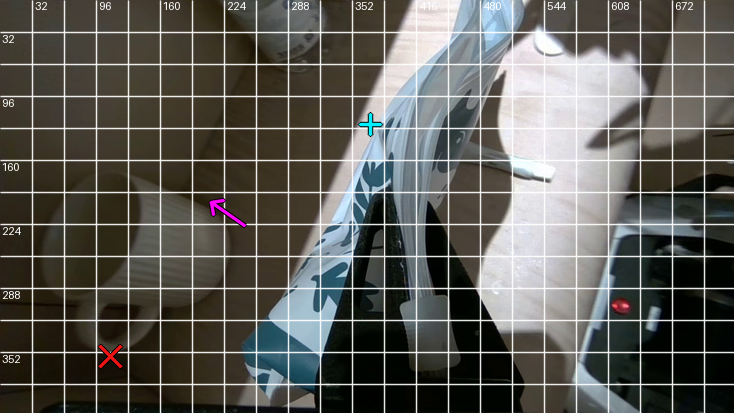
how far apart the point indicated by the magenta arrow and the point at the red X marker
About 15.9 centimetres.
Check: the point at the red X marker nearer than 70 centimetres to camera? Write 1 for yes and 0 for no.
1
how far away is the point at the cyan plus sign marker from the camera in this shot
About 31.7 centimetres.
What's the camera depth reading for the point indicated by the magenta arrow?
About 34.5 centimetres.
